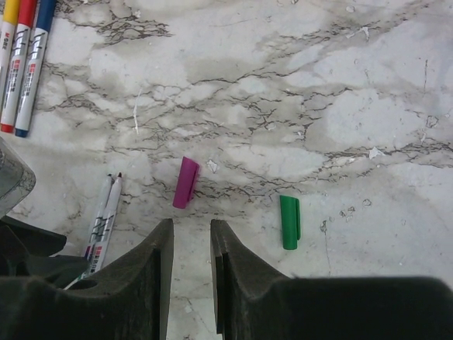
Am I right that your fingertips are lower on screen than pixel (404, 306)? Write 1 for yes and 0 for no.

0.

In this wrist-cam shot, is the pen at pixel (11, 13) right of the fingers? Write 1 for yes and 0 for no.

0

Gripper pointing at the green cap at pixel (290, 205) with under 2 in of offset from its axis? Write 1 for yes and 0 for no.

0

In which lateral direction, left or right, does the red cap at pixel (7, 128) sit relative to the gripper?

Left.

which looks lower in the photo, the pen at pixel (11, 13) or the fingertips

The fingertips.

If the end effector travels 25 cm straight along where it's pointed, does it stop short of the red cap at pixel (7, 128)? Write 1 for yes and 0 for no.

0

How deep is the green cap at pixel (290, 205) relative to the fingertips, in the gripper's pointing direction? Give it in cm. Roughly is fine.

5 cm.

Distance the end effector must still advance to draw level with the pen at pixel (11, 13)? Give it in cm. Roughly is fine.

22 cm.

